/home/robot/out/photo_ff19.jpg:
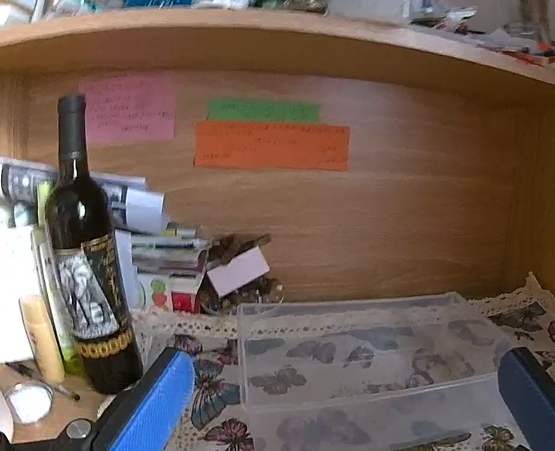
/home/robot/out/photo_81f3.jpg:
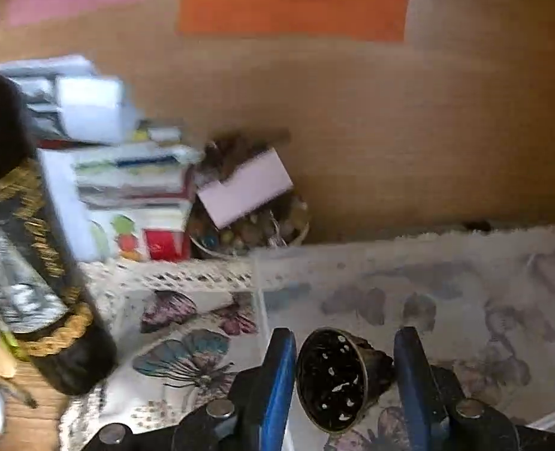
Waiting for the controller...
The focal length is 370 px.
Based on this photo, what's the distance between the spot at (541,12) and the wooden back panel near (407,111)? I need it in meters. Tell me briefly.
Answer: roughly 0.209 m
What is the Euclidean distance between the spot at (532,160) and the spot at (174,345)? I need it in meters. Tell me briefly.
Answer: Straight line: 0.457 m.
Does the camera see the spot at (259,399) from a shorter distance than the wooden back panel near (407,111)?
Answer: yes
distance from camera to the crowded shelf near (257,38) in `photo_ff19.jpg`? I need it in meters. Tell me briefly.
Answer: Maybe 0.280 m.
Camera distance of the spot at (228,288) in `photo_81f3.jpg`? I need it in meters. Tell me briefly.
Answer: 0.283 m or so.
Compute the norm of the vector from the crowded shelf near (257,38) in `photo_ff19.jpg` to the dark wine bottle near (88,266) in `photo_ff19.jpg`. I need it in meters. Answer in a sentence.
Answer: It's about 0.238 m.
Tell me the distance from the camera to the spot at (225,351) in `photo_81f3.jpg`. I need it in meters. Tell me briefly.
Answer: Maybe 0.249 m.
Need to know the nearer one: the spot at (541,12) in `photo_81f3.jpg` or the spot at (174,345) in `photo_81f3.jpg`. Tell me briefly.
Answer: the spot at (174,345) in `photo_81f3.jpg`
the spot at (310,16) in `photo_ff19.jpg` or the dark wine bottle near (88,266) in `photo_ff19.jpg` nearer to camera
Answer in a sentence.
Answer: The spot at (310,16) in `photo_ff19.jpg` is closer.
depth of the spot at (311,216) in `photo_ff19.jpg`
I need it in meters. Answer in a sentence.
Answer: It's about 0.505 m away.
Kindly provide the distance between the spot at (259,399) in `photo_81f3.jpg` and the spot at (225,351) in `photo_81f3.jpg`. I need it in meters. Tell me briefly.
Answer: Roughly 0.180 m.
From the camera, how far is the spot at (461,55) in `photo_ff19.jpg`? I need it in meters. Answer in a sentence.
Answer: That's 0.259 m.
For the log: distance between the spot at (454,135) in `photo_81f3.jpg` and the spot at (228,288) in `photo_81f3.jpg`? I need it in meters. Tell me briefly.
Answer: Just about 0.285 m.
